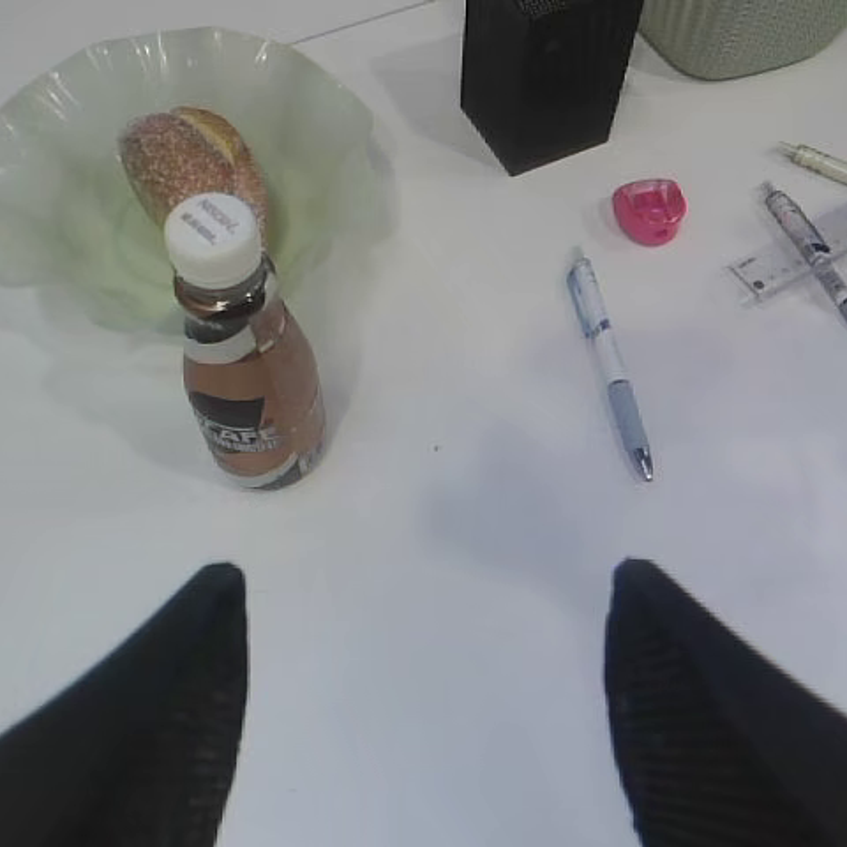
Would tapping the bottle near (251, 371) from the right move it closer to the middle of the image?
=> no
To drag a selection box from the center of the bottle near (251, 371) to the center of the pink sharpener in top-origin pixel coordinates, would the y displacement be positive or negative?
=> negative
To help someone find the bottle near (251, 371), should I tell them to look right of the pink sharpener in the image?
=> no
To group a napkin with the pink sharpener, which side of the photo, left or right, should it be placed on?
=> right
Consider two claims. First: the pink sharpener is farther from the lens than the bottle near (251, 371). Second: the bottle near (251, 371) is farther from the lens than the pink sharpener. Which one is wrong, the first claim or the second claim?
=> the second claim
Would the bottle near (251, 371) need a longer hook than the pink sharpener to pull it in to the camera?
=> no
